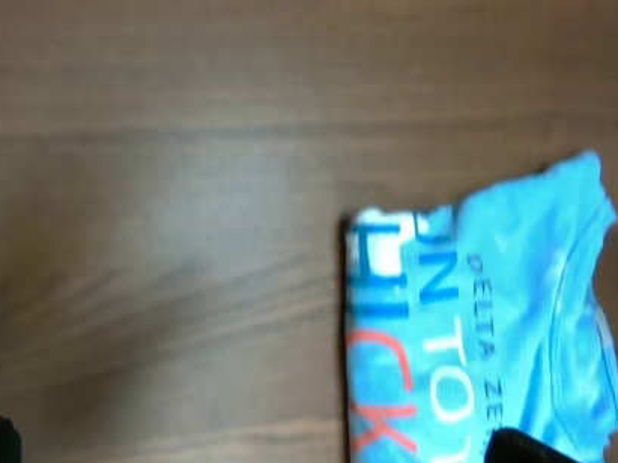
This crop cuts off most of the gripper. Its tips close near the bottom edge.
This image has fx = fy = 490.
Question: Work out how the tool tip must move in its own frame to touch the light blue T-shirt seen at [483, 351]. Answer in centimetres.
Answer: 16.2 cm right, 13.1 cm down, 21.7 cm forward.

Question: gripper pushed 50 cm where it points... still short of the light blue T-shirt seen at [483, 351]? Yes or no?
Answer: No.

